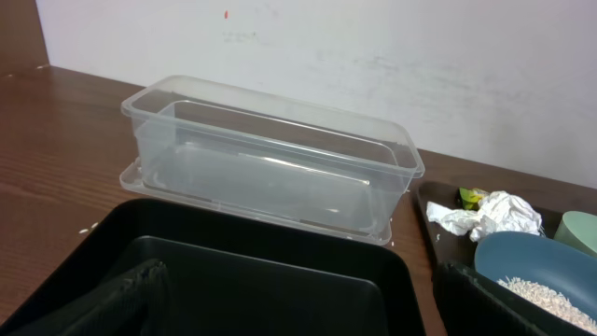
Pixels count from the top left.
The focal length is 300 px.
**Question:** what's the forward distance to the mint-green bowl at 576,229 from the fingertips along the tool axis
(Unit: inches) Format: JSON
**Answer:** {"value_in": 9}

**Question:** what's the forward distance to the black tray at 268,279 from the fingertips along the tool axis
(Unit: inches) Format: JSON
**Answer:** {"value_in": 5}

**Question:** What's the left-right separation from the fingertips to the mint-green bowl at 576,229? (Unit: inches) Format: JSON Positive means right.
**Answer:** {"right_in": 14}

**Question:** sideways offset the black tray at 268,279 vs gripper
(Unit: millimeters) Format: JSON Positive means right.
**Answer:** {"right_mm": -30}

